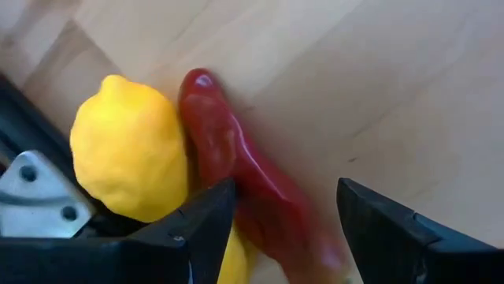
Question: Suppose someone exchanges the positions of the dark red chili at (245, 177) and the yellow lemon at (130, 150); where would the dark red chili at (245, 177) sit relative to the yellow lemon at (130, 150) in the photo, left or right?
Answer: left

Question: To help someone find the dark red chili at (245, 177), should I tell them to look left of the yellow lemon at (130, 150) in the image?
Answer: no

